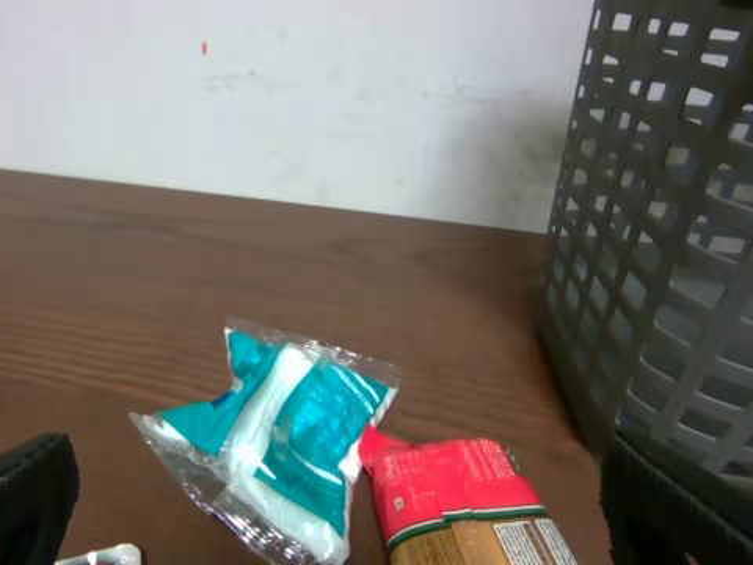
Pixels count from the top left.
### Compared to the blue-and-white pack, which way vertically is the dark grey lattice basket at x=678, y=277 in the image, down or up?
up

### Reply with right or left: which side of the dark grey lattice basket at x=678, y=277 is the blue-and-white pack on in the image?
left

